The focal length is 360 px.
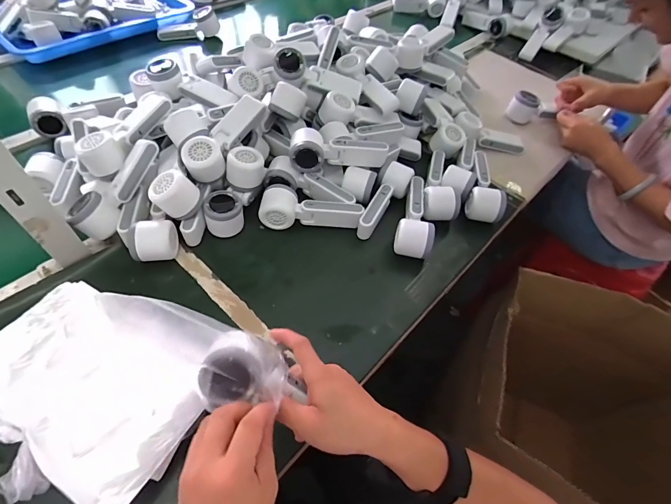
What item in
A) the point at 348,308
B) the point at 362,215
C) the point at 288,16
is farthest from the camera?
the point at 288,16

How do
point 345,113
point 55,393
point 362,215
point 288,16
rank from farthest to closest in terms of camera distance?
1. point 288,16
2. point 345,113
3. point 362,215
4. point 55,393

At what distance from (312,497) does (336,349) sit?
0.22 meters

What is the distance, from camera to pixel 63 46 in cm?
84.7

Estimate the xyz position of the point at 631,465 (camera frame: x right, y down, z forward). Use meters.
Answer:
(0.715, 0.516, 0.867)

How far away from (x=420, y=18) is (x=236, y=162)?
3.434ft

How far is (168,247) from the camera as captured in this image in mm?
517

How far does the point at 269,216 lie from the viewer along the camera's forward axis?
57.6 cm

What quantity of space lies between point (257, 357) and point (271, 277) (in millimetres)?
201

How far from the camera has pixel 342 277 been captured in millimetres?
557

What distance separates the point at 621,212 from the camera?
80.2 cm

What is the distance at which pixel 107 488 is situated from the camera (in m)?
0.34

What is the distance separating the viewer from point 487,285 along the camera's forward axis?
128.7 centimetres

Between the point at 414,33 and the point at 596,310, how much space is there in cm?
76.7

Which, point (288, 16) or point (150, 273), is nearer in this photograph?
point (150, 273)

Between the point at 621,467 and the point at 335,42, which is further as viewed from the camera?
the point at 621,467

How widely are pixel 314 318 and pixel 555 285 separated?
2.004ft

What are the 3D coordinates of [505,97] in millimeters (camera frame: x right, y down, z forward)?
(477, -433, 1008)

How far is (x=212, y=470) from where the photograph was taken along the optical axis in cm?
26.3

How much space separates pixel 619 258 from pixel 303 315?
32.72 inches

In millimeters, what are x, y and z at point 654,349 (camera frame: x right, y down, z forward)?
(715, 219, 805)

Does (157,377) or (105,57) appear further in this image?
(105,57)

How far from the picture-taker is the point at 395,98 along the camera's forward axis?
687 millimetres
